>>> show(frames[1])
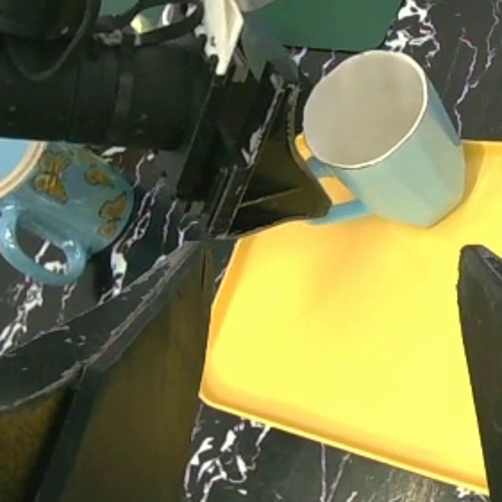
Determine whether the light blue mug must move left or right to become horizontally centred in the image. left
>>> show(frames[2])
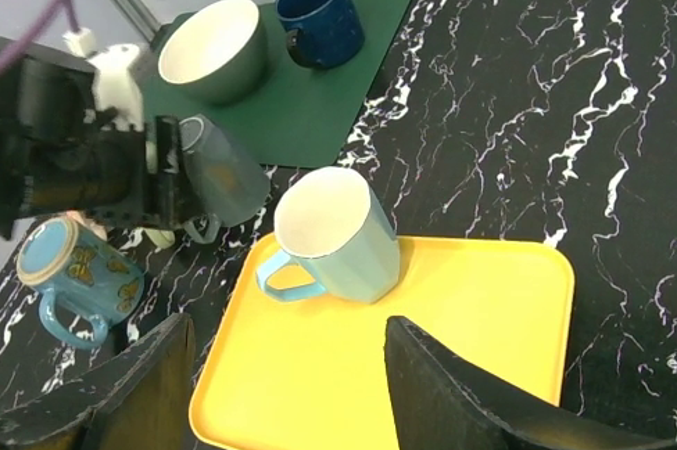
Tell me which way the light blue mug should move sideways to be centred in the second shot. right
